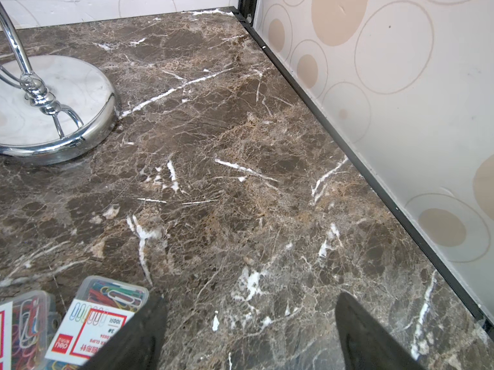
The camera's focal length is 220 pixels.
Query: From the camera's perspective on the wrist, up or down to point at the stand located at x=11, y=126?
(1) down
(2) up
Result: 2
Query: What advance is still needed to bring the fingertips level with the stand located at x=11, y=126?
(1) 24.7 inches
(2) 12.5 inches
(3) 6.3 inches
(4) 48.8 inches
Result: 3
Query: Is the stand located at x=11, y=126 left or right of the robot hand?
(1) right
(2) left
Result: 2
